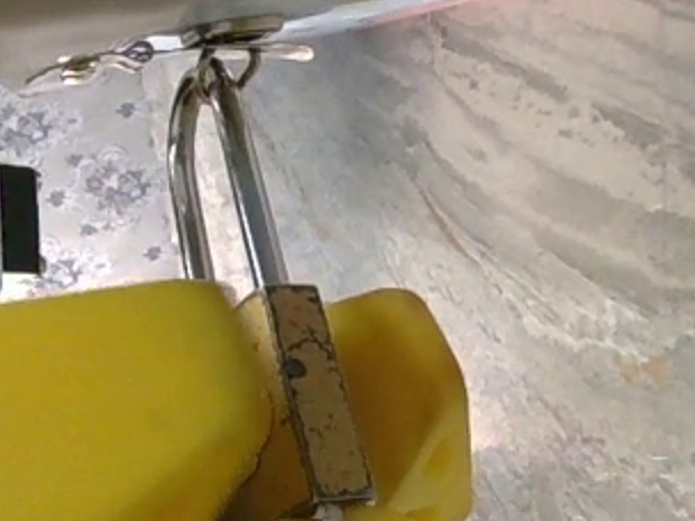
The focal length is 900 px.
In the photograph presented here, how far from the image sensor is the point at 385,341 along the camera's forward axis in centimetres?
10.6

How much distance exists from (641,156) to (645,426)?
0.127 feet

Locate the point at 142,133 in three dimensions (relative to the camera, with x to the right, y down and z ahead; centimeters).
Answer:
(-15.6, -9.7, 67.3)

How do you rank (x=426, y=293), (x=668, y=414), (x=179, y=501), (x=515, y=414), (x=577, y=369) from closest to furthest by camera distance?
(x=179, y=501)
(x=668, y=414)
(x=577, y=369)
(x=515, y=414)
(x=426, y=293)

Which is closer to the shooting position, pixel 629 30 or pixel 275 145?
pixel 629 30

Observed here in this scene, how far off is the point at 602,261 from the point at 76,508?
0.082 m

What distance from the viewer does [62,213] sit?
0.670 metres

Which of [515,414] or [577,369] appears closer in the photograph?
[577,369]

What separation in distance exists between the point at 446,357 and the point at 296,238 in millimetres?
196

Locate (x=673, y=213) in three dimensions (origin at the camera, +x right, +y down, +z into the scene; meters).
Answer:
(0.040, -0.006, 0.110)

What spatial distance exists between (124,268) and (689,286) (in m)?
0.618

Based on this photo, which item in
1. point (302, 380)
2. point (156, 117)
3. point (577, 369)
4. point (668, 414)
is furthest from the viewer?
point (156, 117)

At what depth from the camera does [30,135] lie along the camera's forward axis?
653 mm

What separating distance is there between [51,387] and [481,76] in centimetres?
9.6

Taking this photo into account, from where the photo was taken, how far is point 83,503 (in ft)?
0.238

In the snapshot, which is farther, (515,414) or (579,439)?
(515,414)

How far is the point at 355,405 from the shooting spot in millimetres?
106

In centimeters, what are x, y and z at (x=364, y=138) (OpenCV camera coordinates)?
(0.4, -2.9, 21.1)

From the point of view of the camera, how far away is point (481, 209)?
160mm

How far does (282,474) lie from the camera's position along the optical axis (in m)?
0.094

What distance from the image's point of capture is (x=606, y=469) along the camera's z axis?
0.138 metres

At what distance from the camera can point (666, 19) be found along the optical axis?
103 mm

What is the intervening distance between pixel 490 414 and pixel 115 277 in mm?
554
